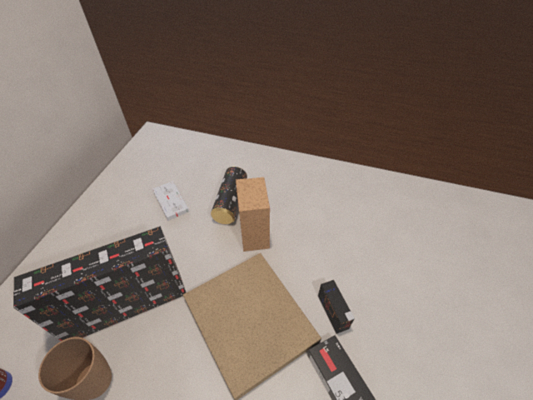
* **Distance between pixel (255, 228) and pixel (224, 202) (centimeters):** 11
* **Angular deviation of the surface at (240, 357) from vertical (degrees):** 90
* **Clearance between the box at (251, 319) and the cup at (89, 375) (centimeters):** 14
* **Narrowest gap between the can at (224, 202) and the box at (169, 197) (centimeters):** 6
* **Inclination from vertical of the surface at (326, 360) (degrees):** 90
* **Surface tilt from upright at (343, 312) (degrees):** 90
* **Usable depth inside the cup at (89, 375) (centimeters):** 9
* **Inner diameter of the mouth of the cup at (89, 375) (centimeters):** 7
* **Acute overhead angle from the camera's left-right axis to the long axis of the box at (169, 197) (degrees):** 59
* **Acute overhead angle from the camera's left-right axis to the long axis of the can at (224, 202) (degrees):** 80
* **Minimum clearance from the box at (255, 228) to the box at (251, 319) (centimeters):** 2
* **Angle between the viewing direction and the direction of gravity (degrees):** 41
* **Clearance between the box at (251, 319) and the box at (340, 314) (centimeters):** 3
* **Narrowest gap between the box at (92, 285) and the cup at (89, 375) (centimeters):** 4
